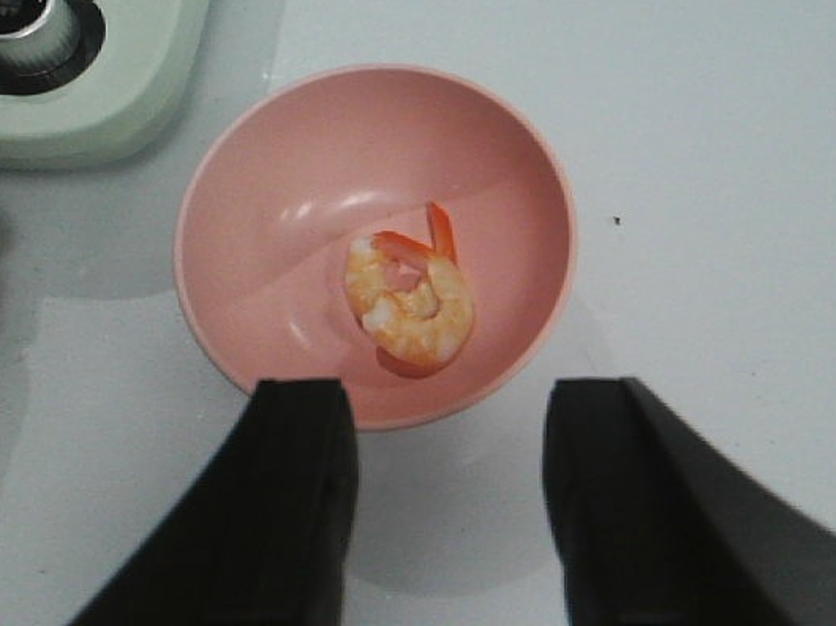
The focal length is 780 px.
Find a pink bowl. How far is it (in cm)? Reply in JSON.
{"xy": [343, 155], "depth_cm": 31.3}
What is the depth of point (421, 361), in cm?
28.7
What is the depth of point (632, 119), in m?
0.350
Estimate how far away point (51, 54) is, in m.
0.290
